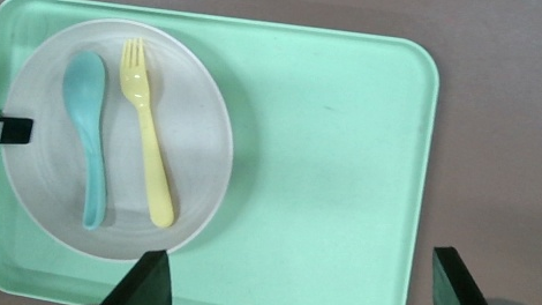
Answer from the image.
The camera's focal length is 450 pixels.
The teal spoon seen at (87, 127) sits thirty-six centimetres from the camera.
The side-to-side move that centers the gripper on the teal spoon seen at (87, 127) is nineteen centimetres to the left.
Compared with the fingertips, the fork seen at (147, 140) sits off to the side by fourteen centimetres to the left.
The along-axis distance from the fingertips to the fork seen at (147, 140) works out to twenty-one centimetres.
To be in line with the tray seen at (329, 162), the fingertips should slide one centimetre to the right.
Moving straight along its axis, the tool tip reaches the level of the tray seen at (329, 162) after twenty centimetres.
